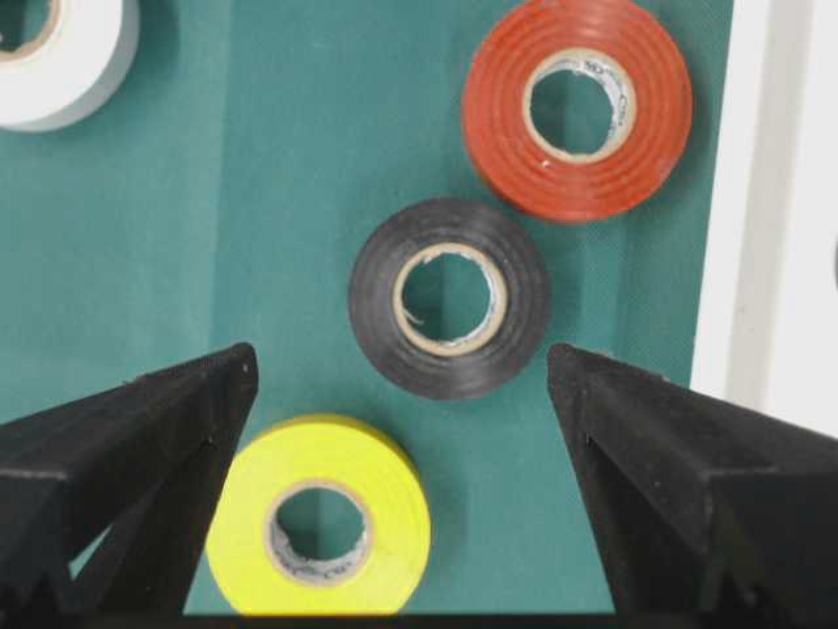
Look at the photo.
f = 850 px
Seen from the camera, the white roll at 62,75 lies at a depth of 0.261 m.
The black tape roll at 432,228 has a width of 0.064 m.
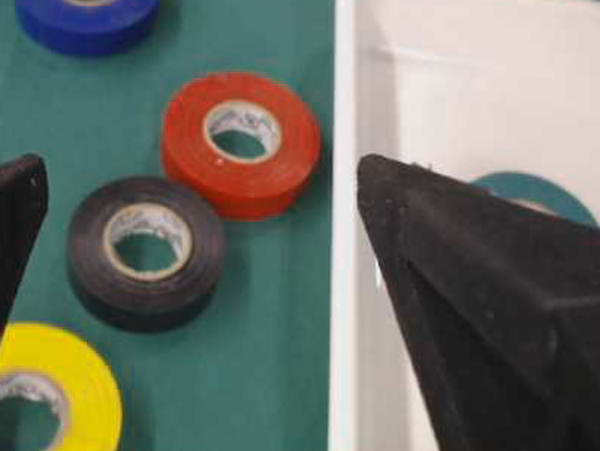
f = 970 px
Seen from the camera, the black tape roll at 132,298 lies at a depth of 0.378 m.
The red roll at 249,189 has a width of 0.073 m.
